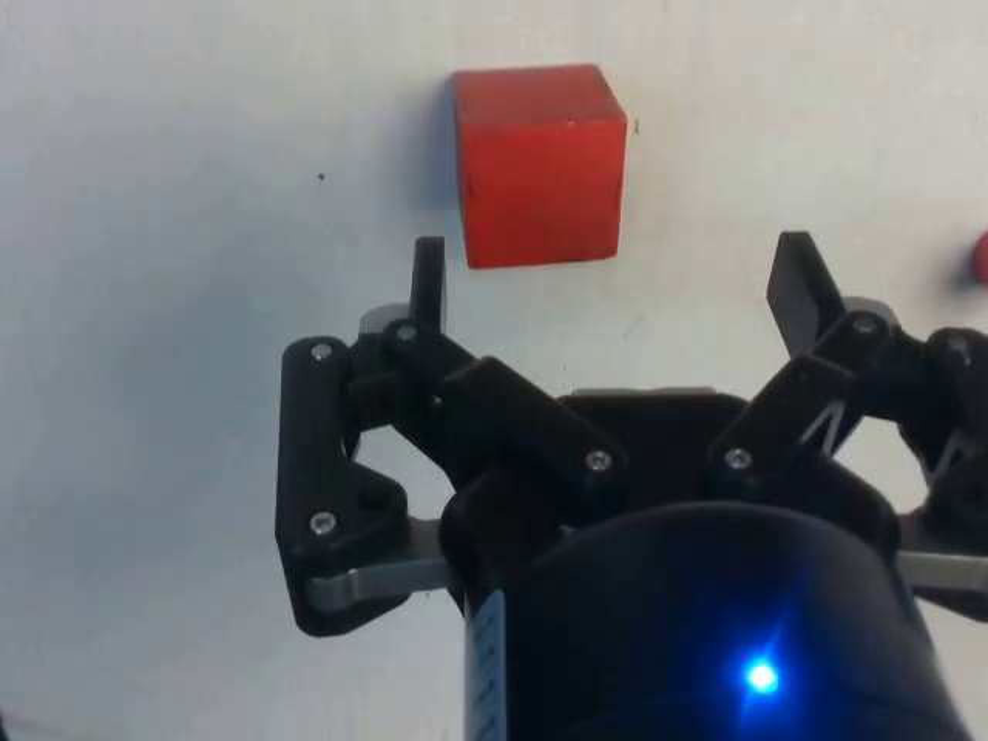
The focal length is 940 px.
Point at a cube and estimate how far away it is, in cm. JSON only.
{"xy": [541, 161], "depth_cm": 28.5}
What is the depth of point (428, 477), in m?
0.425
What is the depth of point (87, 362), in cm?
37.3
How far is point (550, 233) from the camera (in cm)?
30.1
